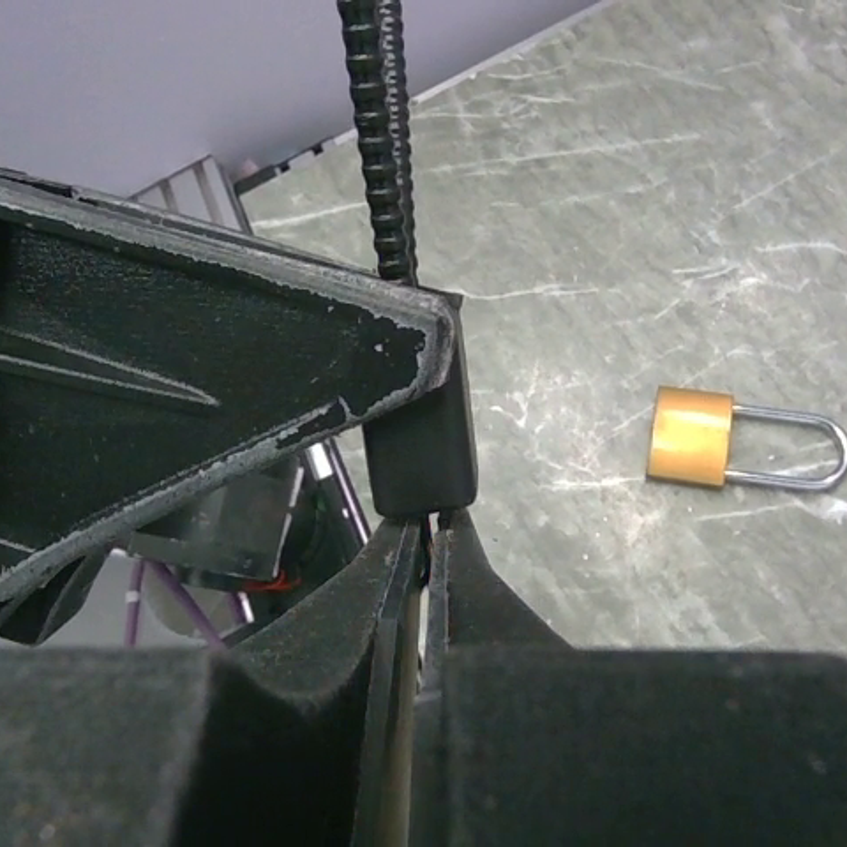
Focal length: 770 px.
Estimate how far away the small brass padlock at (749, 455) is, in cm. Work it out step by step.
Real size ~ 4.8 cm
Opposite edges: (746, 483), (756, 406)
Size in the image = sqrt((756 - 746)**2 + (483 - 406)**2) = 78 px
Distance = focal length * real size / size in the image = 770 * 4.8 / 78 = 47.4 cm
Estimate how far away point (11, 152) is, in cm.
52.9
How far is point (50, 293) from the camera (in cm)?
11.4
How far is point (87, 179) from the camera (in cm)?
57.4
